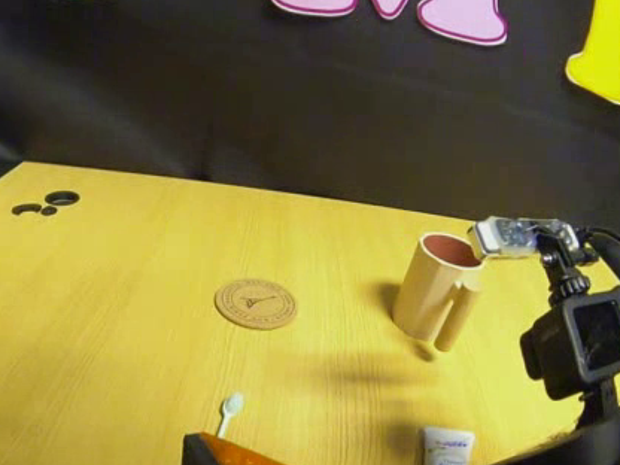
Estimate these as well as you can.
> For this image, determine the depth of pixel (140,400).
about 36.2 centimetres
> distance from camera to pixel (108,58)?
about 62.6 centimetres
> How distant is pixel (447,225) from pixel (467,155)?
about 13.4 centimetres
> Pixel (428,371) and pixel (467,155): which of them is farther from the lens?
pixel (467,155)
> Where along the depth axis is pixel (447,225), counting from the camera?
about 80.8 centimetres
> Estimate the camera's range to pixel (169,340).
about 43.9 centimetres
